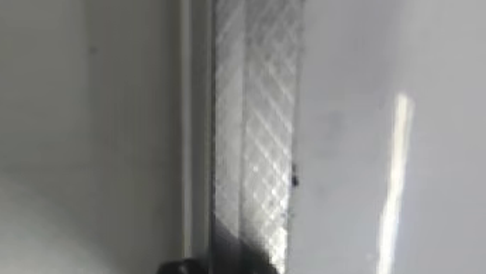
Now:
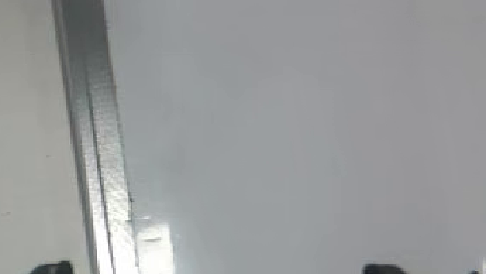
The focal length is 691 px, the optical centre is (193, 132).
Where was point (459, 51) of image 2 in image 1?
out of view
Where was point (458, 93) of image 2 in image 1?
out of view
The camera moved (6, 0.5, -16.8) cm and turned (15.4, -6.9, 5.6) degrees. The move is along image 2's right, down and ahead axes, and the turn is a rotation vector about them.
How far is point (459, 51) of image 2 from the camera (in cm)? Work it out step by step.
Match in image 1: out of view, so can't triangulate
Depth ≈ 31.0 cm
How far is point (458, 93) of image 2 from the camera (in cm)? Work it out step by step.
Match in image 1: out of view, so can't triangulate
Depth ≈ 31.2 cm
